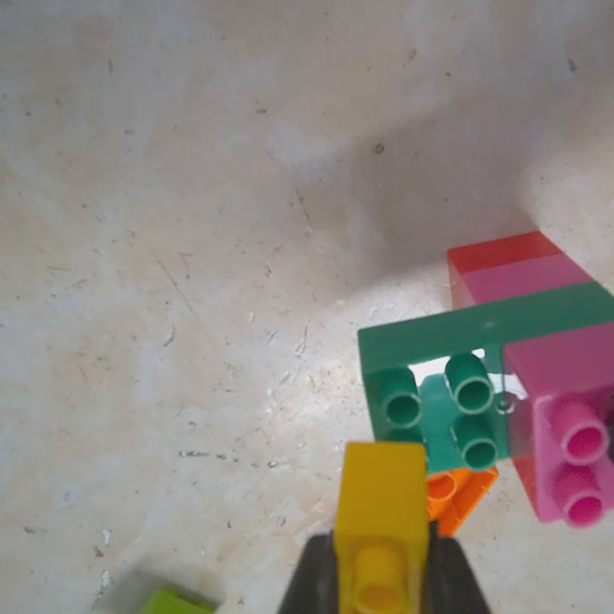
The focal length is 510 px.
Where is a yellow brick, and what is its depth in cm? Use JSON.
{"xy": [382, 536], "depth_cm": 7.5}
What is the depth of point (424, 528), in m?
0.076
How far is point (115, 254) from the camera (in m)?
0.152
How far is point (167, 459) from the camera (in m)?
0.180
